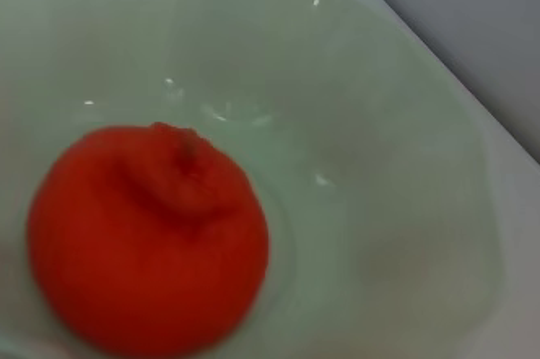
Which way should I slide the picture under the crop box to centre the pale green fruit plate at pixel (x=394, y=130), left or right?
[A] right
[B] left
[B]
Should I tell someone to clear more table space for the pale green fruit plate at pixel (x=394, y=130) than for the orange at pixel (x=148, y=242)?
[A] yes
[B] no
[A]
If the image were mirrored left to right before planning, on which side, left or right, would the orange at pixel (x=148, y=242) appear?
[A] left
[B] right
[B]
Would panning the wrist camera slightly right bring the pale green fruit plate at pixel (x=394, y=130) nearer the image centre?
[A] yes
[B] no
[A]
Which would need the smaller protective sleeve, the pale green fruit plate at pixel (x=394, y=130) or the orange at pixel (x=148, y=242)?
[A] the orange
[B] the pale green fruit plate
[A]
